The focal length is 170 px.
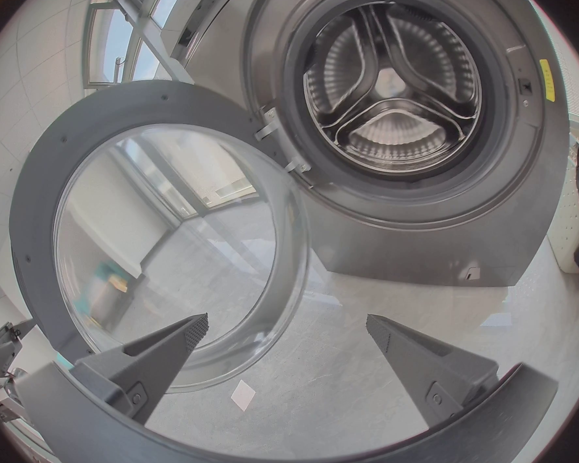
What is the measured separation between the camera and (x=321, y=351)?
0.425 meters

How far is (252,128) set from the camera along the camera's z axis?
0.242 meters

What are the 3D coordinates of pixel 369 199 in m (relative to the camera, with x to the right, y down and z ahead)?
(0.151, -0.059, 0.303)

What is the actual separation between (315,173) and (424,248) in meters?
0.283

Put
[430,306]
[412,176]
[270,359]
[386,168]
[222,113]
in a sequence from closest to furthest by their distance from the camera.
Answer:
[222,113]
[412,176]
[386,168]
[430,306]
[270,359]

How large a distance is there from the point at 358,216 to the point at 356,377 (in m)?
0.399

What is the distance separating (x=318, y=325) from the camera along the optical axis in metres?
0.491

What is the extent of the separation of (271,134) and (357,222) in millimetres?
247

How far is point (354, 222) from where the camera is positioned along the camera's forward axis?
0.357 m

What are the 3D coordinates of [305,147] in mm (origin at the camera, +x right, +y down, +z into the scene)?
(29, -148, 281)

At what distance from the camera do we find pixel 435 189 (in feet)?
0.718

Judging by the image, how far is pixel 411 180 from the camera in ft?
0.861

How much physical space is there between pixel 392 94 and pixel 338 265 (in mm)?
524

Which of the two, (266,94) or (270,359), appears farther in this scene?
(270,359)

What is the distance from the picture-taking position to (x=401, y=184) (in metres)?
0.269

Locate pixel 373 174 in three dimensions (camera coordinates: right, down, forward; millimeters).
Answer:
(168, -115, 313)

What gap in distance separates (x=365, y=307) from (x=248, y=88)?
1.963 feet

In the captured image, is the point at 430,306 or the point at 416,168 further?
the point at 430,306

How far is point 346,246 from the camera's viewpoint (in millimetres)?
434

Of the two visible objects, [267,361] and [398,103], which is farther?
[267,361]

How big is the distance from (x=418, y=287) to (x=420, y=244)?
189 mm

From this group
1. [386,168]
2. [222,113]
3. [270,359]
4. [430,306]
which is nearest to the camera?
[222,113]

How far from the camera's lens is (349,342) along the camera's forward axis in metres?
0.407
